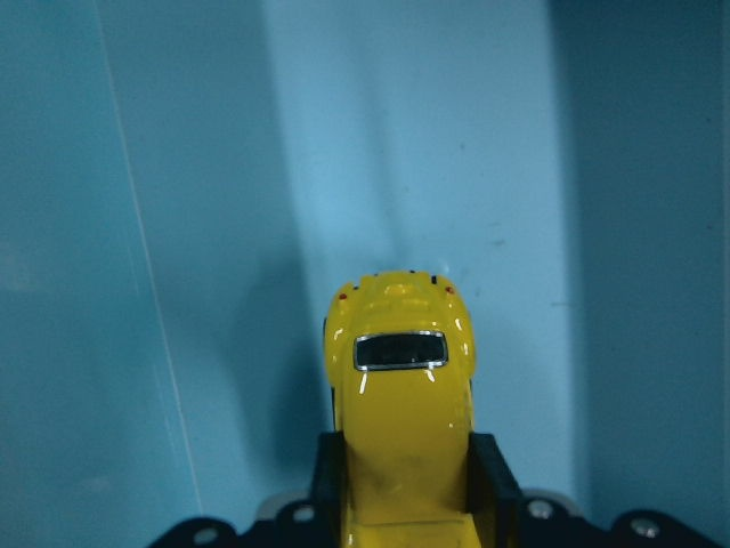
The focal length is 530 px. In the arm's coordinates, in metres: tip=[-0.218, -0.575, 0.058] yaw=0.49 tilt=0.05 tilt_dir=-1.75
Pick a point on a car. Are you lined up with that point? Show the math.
Car: pixel (399, 336)
Spot straight below the gripper: (407, 468)
Error right in the image ≈ -0.002 m
Error up in the image ≈ 0.042 m
Image right, in the arm's axes = (cos(yaw), sin(yaw)) = (cos(0.49), sin(0.49)) = (0.882, 0.471)
Image up, in the arm's axes = (-sin(yaw), cos(yaw)) = (-0.471, 0.882)
Move = error right × image right + error up × image up = -0.002 × (0.882, 0.471) + 0.042 × (-0.471, 0.882) = (-0.022, 0.036) m
New position = tip + move = (-0.218, -0.575) + (-0.022, 0.036) = (-0.240, -0.539) m
Distance to move = √((-0.022)² + 0.036²) = 0.042 m
Lined up (within 0.02 m)? 0.042 ≥ 0.02, so no
